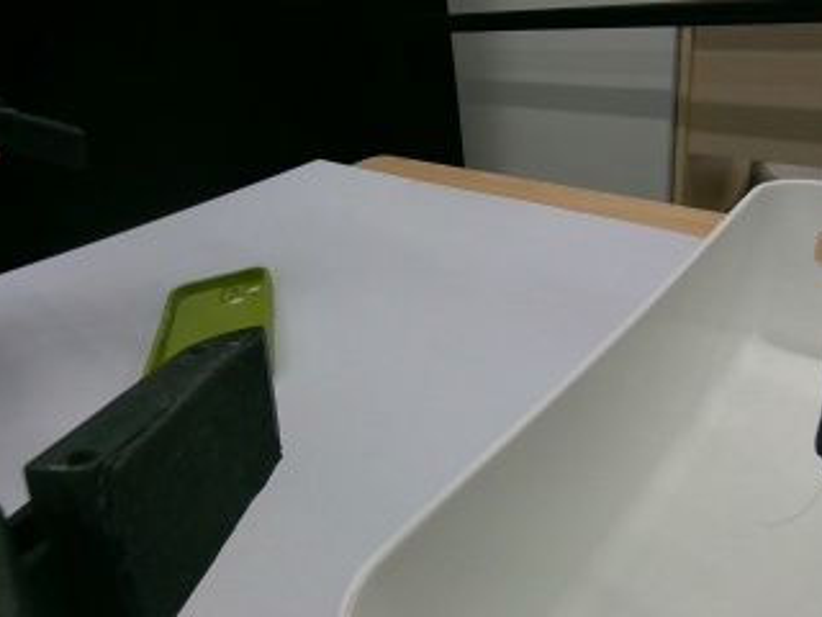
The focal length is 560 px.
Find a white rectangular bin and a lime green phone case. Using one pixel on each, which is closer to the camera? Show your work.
White rectangular bin: at (653, 505), depth ≈ 23.0 cm
Lime green phone case: at (217, 304), depth ≈ 42.3 cm
Comparison: 23.0 < 42.3
Closer: white rectangular bin
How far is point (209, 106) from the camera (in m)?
1.072
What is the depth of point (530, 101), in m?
1.631
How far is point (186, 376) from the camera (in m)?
0.073
